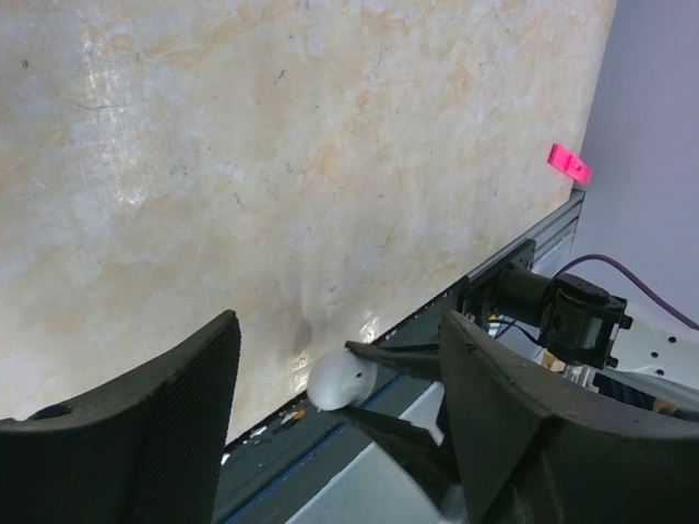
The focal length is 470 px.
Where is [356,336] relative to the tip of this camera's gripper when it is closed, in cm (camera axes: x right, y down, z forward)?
(0.9, 4.4, 25.1)

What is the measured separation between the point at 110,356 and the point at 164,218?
0.240ft

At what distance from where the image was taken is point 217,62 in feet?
0.733

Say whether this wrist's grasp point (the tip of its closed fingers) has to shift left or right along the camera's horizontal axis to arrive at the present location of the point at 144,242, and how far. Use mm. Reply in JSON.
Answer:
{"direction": "left", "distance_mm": 96}

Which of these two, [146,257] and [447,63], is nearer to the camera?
[146,257]

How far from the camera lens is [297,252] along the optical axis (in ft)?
1.015

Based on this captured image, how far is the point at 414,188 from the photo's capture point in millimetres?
393

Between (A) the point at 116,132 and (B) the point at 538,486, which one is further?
(A) the point at 116,132

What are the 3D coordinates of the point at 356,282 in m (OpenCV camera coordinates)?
(0.005, 0.016, 0.373)

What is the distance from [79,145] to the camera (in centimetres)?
18.8

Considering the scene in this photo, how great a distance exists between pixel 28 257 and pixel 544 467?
0.655 ft

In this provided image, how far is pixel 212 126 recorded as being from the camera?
232 mm

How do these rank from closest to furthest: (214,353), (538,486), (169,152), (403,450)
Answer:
(538,486), (214,353), (169,152), (403,450)

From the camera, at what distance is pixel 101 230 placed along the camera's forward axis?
20.7 centimetres

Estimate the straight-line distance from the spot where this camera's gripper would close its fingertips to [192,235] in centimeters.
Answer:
12.7

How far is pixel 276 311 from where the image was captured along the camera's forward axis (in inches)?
12.33

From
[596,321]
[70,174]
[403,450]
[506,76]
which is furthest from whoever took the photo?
[596,321]

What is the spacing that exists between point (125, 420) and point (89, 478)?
11mm

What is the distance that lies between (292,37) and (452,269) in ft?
1.031

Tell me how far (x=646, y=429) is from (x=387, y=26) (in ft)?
0.980

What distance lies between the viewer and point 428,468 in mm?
271

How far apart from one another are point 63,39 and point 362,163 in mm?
196

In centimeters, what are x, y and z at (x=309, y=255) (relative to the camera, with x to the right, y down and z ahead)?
(-2.7, -0.4, 32.0)

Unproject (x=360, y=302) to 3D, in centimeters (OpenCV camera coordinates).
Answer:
(0.9, 3.3, 38.7)

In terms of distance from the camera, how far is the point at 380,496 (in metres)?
0.538

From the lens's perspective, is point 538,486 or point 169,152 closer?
point 538,486

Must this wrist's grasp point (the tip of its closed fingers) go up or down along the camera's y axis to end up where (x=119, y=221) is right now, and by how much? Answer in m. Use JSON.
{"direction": "up", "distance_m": 0.038}
